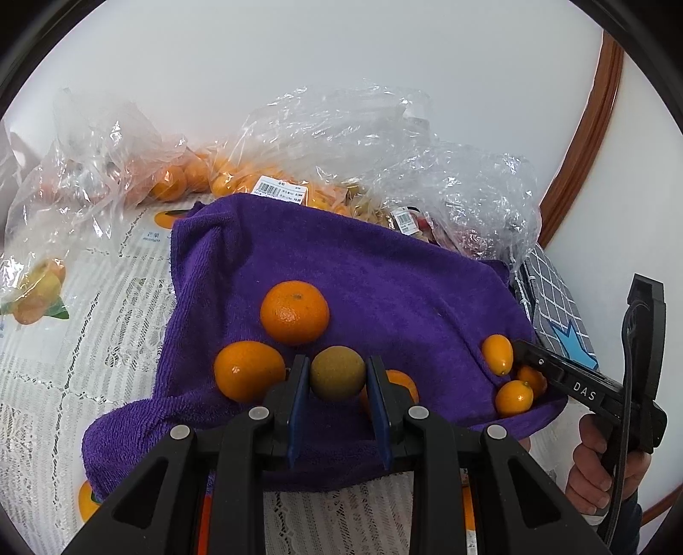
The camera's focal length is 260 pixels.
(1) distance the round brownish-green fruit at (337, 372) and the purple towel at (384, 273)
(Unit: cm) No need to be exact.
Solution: Roughly 17 cm
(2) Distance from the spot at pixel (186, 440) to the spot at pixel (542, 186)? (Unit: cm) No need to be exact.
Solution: Roughly 78 cm
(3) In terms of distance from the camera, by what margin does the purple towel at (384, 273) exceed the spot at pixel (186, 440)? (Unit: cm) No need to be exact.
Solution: Roughly 20 cm
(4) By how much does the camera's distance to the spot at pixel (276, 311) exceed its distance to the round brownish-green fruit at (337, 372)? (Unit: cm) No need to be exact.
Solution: Roughly 4 cm
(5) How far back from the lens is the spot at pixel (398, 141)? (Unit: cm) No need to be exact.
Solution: Roughly 32 cm
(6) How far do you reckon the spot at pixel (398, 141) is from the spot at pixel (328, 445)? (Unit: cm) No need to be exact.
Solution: Roughly 37 cm
